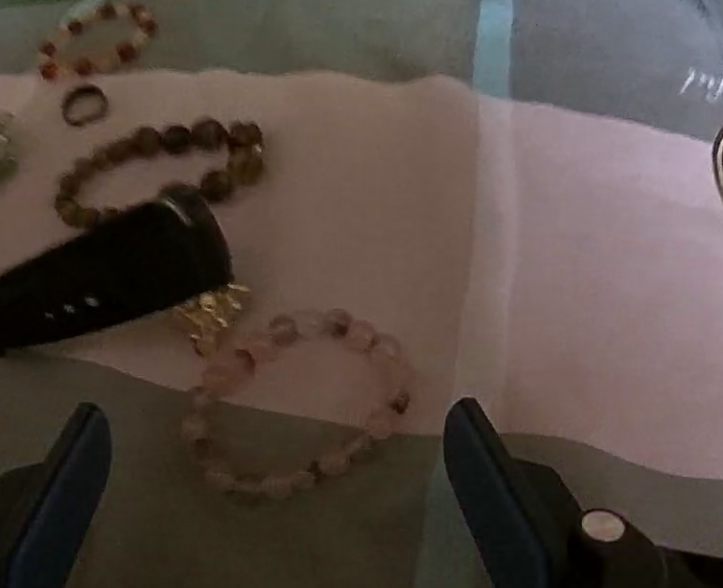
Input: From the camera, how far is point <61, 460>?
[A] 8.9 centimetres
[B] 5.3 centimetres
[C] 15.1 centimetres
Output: A
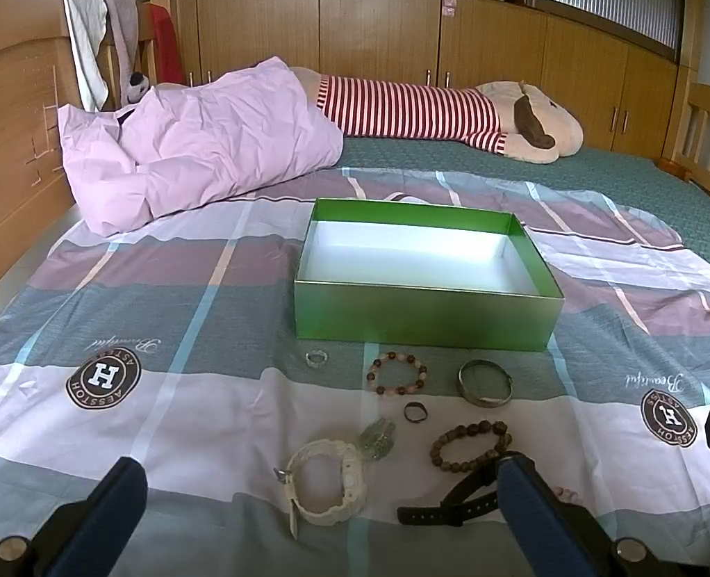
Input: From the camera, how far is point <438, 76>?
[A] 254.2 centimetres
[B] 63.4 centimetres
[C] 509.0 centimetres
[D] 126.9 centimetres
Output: D
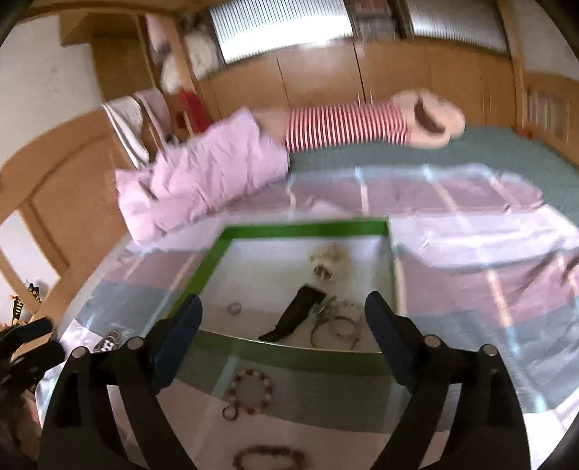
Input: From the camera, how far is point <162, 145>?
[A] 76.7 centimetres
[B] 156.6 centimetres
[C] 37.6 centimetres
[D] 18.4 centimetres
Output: A
